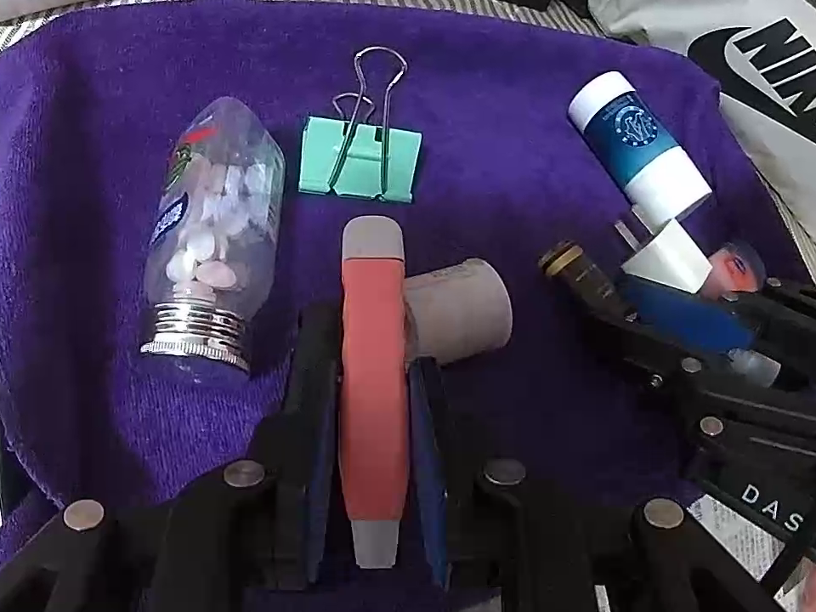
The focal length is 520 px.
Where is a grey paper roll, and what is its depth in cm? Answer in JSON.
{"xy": [459, 308], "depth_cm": 14.6}
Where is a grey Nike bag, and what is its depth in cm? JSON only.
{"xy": [778, 58], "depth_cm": 23.3}
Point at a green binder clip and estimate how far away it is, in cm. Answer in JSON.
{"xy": [361, 160], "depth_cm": 18.3}
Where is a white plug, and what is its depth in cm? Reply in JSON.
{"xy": [667, 257], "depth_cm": 18.1}
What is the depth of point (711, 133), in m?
0.243
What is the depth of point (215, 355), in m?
0.122
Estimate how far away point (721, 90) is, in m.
0.269
